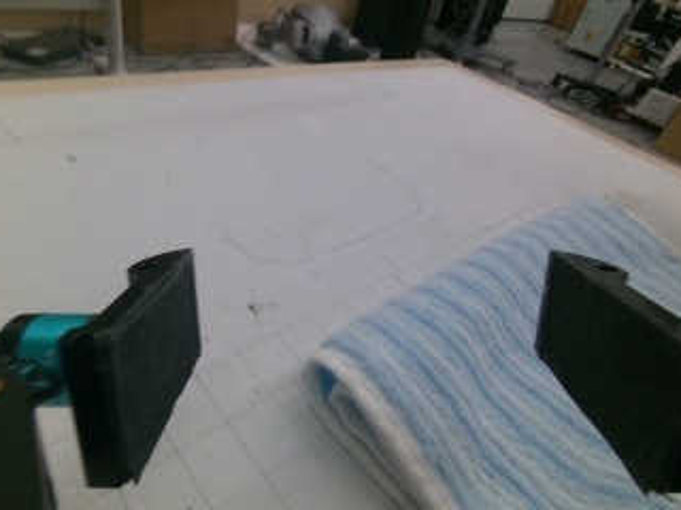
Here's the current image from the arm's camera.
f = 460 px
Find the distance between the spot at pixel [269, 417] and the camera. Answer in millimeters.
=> I'd estimate 169 mm.
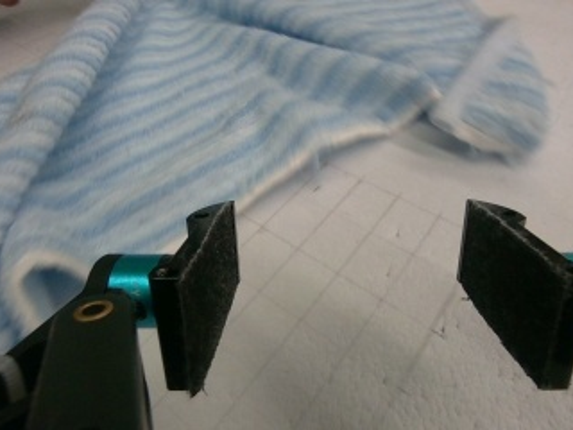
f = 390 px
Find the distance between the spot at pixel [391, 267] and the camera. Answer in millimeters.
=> I'd estimate 148 mm.
